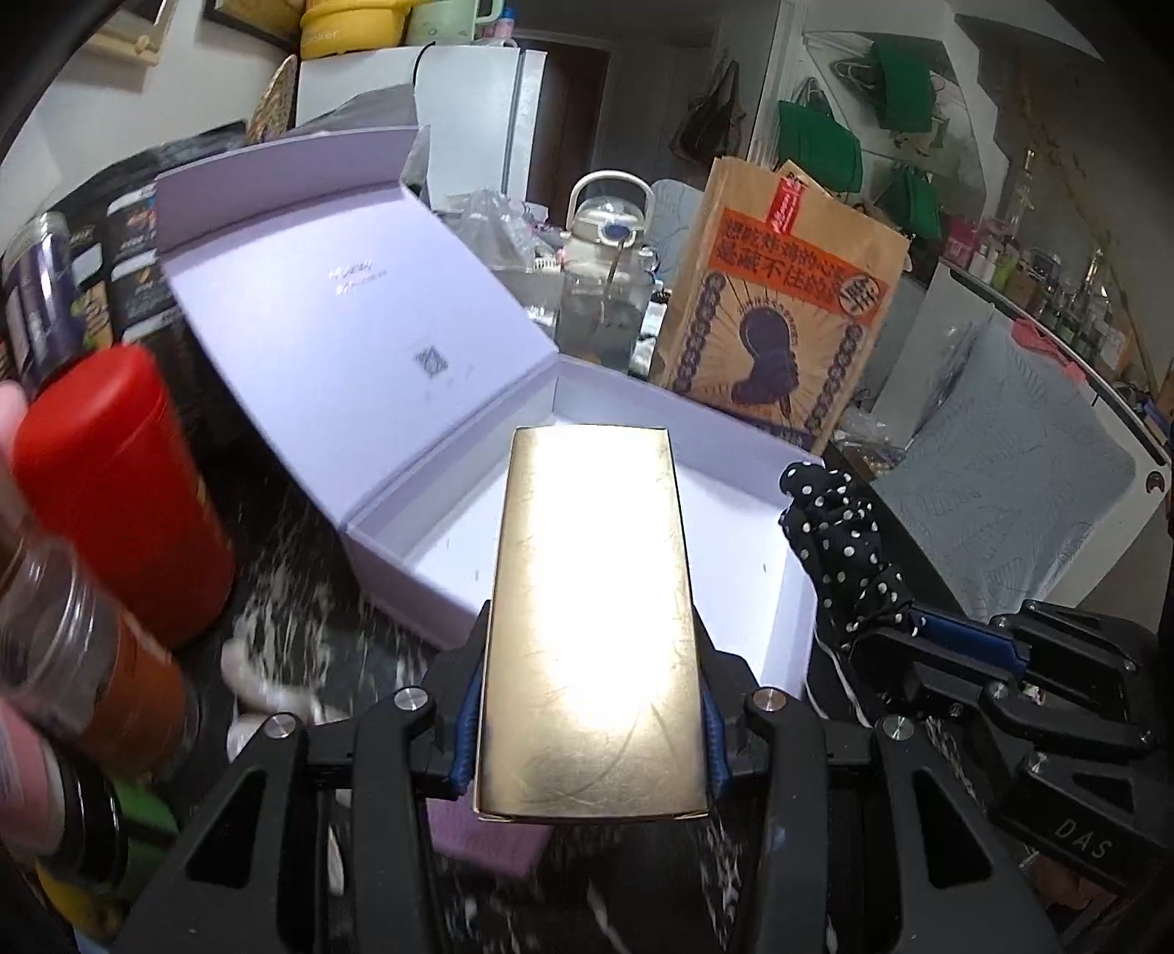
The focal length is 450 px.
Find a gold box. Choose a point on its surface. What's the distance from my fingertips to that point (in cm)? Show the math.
Where the fingertips would meet: pixel (584, 614), depth ≈ 13.1 cm
Gold box: pixel (593, 684), depth ≈ 8.4 cm
Forward = object depth − fingertip depth = 8.4 − 13.1 = -4.7 cm
Right of the fingertips ≈ 0.2 cm
Down from the fingertips ≈ 0.2 cm
Straight-line distance = √(forward² + right² + down²) = √((-4.7)² + 0.2² + 0.2²) = 4.7 cm
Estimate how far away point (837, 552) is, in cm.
12.2
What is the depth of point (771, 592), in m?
0.27
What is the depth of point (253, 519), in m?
0.25
